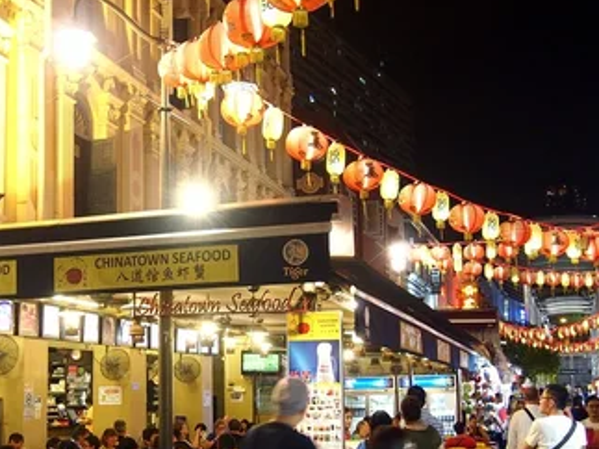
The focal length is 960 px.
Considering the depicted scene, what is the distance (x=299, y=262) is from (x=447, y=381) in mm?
18738

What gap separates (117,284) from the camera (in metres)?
9.48

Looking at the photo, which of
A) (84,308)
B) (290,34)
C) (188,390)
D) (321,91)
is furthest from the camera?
(321,91)

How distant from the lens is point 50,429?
66.2ft

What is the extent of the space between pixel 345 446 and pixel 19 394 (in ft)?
22.8

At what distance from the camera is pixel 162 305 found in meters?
10.8

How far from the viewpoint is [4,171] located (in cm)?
1697

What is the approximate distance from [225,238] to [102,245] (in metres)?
1.32

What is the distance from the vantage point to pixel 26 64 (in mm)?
17687

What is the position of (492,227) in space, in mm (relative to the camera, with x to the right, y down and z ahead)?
(3860, 65, 19658)

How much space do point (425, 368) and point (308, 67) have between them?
49222 mm

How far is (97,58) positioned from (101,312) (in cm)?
666

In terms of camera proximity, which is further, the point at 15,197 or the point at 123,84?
the point at 123,84

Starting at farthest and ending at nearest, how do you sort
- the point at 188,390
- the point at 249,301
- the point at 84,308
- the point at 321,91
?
the point at 321,91
the point at 188,390
the point at 84,308
the point at 249,301

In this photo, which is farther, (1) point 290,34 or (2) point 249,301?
(1) point 290,34

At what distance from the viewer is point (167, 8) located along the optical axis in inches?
987

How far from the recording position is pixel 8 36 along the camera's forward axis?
56.2 ft

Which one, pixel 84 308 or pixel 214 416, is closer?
pixel 84 308

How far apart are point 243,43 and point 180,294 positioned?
367 cm

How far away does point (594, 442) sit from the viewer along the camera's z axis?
14.9 meters

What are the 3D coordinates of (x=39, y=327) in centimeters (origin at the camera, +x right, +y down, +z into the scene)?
(-396, 157, 1442)

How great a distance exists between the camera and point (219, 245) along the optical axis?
9.21 m

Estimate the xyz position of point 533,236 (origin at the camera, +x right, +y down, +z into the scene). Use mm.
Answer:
(4795, 259, 20194)
